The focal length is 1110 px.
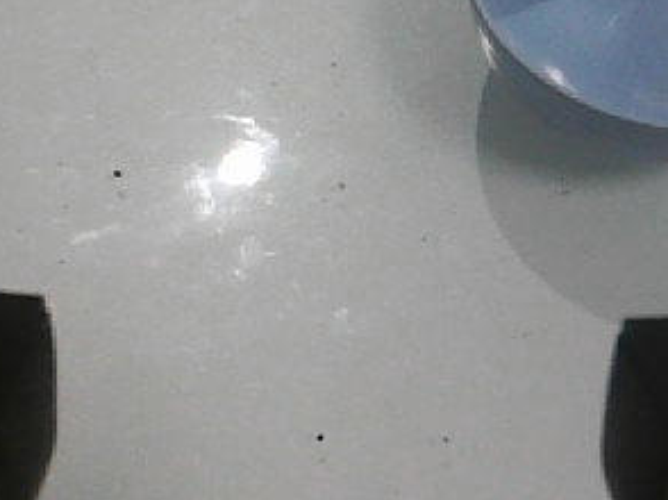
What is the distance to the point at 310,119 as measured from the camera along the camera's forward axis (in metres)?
0.40

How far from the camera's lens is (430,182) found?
0.39 meters

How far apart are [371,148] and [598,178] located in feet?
0.26

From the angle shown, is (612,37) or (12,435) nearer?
(12,435)

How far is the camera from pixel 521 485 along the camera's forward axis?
0.34 meters

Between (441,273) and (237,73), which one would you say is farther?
(237,73)

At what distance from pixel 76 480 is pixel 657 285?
192mm

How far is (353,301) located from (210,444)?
2.49 inches

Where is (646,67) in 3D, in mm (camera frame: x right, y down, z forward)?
(115, -67, 404)

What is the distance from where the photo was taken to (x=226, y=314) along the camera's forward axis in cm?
36.2

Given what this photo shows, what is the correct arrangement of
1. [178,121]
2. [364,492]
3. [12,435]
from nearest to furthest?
[12,435] → [364,492] → [178,121]

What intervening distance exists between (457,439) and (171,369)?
0.09m

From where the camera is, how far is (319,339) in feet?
1.18

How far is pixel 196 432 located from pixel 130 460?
2.0 cm

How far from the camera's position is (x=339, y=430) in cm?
34.5

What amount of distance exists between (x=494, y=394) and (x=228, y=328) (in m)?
0.09

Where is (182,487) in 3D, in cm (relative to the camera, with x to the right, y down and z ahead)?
(-4.4, 6.9, 33.7)

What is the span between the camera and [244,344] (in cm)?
35.7

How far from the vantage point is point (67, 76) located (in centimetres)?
40.5

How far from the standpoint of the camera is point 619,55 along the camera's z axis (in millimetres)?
406

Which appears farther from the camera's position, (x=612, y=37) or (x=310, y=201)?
(x=612, y=37)

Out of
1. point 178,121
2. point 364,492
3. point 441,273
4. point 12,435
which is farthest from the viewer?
point 178,121

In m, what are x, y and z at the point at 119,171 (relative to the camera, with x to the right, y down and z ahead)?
(-0.075, -0.027, 0.387)
